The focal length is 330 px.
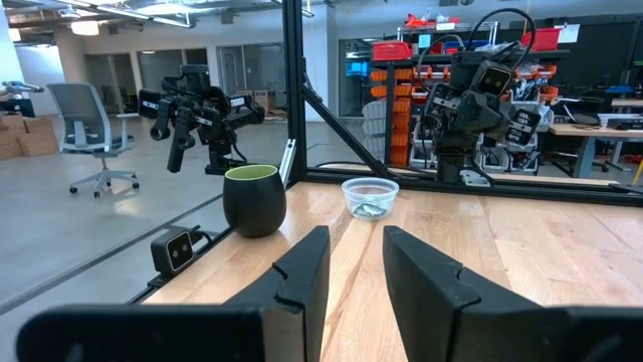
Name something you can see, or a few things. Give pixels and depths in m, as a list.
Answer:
- dark green round container (253, 199): 0.487 m

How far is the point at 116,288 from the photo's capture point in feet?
6.08

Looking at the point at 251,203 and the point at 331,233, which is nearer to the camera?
the point at 251,203

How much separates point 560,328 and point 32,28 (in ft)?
22.73

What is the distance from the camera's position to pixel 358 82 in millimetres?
5317

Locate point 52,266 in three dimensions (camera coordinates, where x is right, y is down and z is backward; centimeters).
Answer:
(-174.6, 53.5, -207.5)

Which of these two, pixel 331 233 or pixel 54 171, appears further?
pixel 54 171

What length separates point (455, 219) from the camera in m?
0.58

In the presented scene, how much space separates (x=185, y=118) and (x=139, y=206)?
9.044 ft

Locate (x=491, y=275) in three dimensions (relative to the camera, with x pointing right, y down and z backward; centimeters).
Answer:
(21.7, 11.7, -41.6)

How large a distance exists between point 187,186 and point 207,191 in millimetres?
315

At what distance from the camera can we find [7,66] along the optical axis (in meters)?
4.34

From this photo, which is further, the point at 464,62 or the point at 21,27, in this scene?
the point at 21,27

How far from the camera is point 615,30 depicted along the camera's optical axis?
3587mm

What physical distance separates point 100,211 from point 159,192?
57.3cm

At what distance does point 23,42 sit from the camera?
476.8 cm

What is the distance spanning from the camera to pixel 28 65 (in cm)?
473.1

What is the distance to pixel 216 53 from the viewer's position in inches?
211.80
